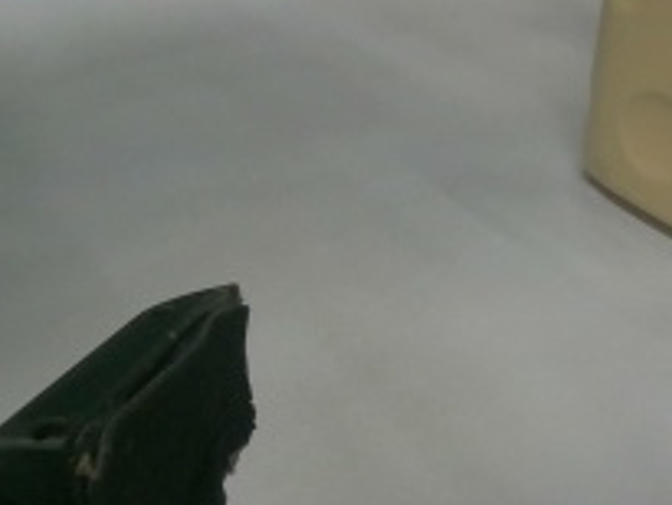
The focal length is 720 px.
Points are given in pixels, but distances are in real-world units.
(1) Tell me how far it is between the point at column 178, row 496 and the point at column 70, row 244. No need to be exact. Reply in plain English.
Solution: I get 234 millimetres.
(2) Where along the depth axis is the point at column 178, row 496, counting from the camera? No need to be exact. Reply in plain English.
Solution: Somewhere near 78 millimetres.
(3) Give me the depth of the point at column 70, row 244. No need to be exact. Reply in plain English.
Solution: Roughly 295 millimetres from the viewpoint.
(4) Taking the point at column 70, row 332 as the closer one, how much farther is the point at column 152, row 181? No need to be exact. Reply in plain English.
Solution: 58 millimetres.
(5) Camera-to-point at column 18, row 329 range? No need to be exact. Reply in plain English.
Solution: Its depth is about 265 millimetres.
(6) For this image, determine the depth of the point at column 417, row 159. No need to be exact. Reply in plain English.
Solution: Maybe 312 millimetres.
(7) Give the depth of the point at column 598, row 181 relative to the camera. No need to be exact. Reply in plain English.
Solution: 287 millimetres or so.
